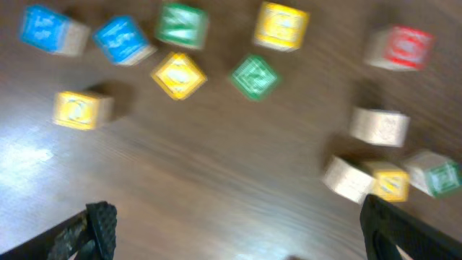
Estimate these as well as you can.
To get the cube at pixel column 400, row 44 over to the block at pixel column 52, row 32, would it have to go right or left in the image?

left

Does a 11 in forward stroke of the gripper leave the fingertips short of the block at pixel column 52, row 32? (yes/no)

no

